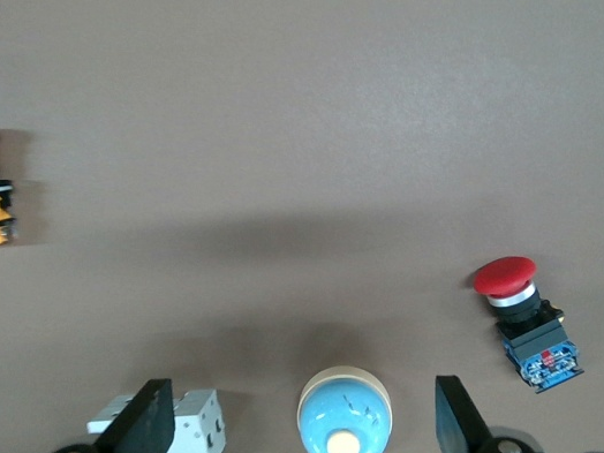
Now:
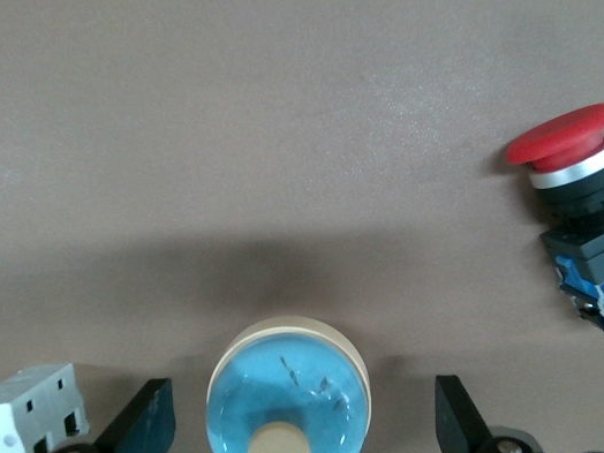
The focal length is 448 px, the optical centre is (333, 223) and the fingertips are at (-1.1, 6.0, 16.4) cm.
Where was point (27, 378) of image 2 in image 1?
[196, 399]
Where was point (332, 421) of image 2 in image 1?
[371, 430]
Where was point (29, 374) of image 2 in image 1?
[195, 395]
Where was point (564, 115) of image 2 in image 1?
[506, 261]
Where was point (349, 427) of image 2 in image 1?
[380, 432]
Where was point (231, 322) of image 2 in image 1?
[309, 368]
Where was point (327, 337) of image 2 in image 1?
[368, 381]
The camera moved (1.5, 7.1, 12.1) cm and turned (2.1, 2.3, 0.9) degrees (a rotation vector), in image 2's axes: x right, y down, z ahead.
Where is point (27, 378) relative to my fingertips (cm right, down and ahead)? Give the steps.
Match in image 1: (196, 399)
Lens distortion: small
Without the rotation = (196, 399) rotated by (-2.1, -2.3, -0.9) degrees = (177, 423)
Parallax in x = 177 - 27 = 150 px
Pixels from centre = 177 - 333 = -156 px
Depth = (focal length * move right - pixels from centre * move ahead) / parallax = (448 * 1.5 - (-156) * 12.1) / 150 = (672 - (-1887.6)) / 150 = 2559.6 / 150 = 17.1 cm
Right of the camera ~ -11.9 cm
Down from the camera ~ 6.0 cm
Offset = (right, down, depth) - fingertips = (-11.9, 6.0, 17.1) - (-1.1, 6.0, 16.4) = (-10.8, 0.0, 0.7) cm
Would the fingertips close on that exact spot? no
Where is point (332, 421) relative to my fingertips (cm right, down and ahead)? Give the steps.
Match in image 1: (371, 430)
Lens distortion: small, but the shift is too small to rely on once the turn is undone
Depth ~ 14.9 cm
Right of the camera = (x - centre x) * depth / focal length = (332 - 333) * 14.9 / 448 = 0.0 cm
Down from the camera = (y - centre y) * depth / focal length = (421 - 223) * 14.9 / 448 = 6.6 cm
Offset = (right, down, depth) - fingertips = (0.0, 6.6, 14.9) - (-1.1, 6.0, 16.4) = (1.1, 0.6, -1.5) cm
Would the fingertips close on that exact spot? yes
